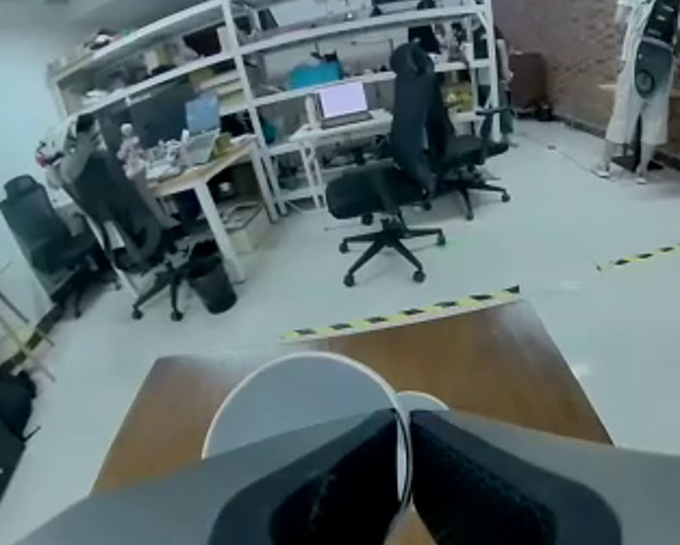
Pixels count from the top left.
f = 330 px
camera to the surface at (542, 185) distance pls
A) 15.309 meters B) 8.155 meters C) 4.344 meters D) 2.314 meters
D
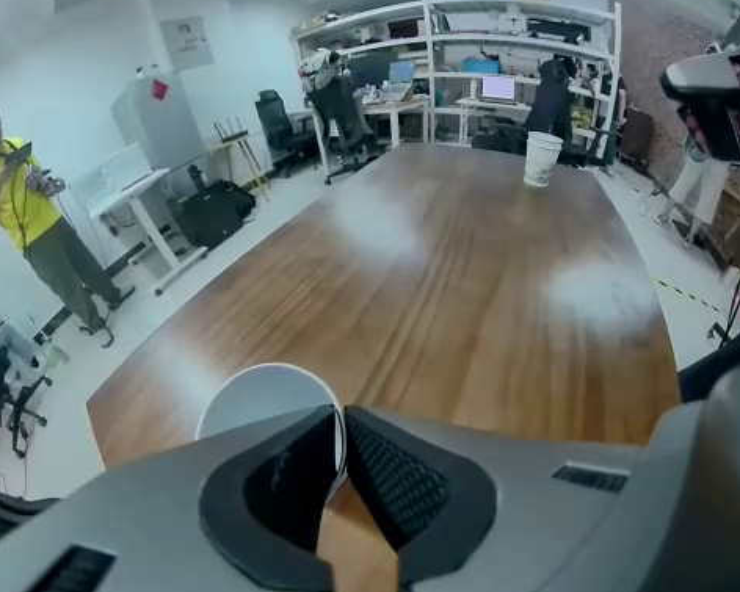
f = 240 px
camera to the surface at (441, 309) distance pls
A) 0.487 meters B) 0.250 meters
B
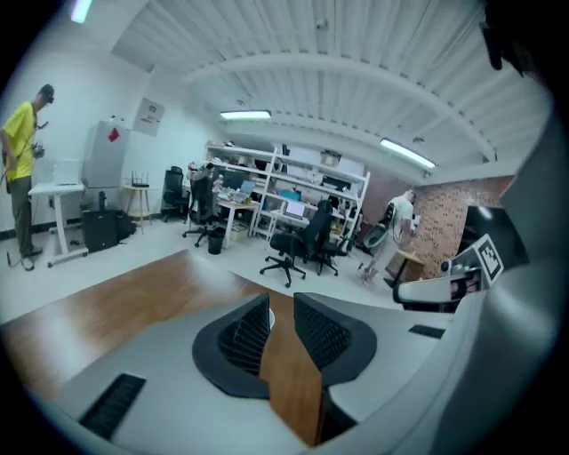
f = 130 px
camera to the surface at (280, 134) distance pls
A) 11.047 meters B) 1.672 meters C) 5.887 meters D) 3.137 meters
D
